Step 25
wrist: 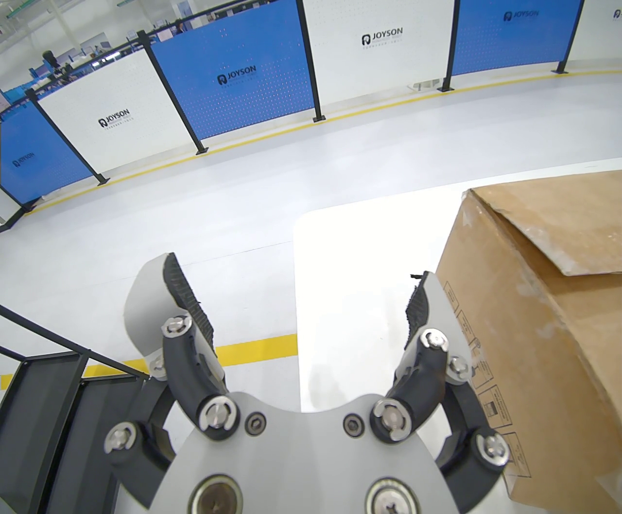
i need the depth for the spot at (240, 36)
Looks like 201 centimetres.
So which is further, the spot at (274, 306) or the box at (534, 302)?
The spot at (274, 306) is further.
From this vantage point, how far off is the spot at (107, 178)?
279 centimetres or so.
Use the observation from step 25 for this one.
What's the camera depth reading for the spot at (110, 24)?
Somewhere near 296 centimetres.
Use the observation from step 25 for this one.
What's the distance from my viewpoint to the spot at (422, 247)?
It's roughly 37 centimetres from the lens.
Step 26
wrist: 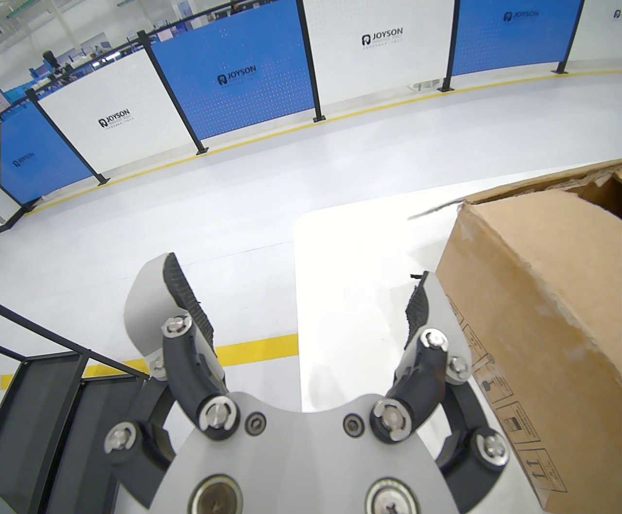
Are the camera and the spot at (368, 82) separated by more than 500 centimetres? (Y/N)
N
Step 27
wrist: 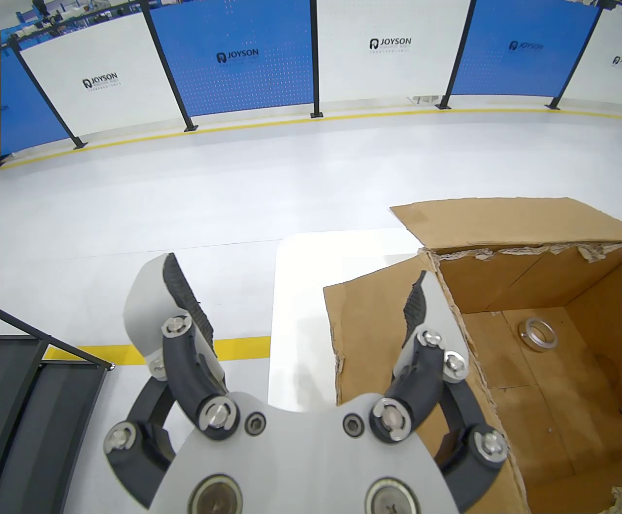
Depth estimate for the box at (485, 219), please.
Estimated at 28 centimetres.
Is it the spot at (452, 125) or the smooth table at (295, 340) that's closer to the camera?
The smooth table at (295, 340), by the look of it.
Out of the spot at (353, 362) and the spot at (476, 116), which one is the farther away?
The spot at (476, 116) is more distant.
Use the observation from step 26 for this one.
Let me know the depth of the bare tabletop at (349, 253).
I'd estimate 39 centimetres.
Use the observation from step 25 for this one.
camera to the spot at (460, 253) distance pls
I'd say 22 centimetres.
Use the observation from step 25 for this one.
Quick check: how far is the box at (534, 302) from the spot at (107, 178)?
About 386 centimetres, straight-line.
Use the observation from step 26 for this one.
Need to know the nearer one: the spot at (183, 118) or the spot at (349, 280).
It's the spot at (349, 280).
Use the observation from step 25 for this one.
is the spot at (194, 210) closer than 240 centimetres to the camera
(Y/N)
Y
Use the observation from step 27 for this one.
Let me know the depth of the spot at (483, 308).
Roughly 34 centimetres from the viewpoint.
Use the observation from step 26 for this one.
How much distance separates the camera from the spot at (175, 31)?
Close to 193 centimetres.
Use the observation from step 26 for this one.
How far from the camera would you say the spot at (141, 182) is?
Roughly 249 centimetres from the viewpoint.
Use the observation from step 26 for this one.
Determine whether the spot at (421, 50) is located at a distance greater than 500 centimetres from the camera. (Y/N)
N
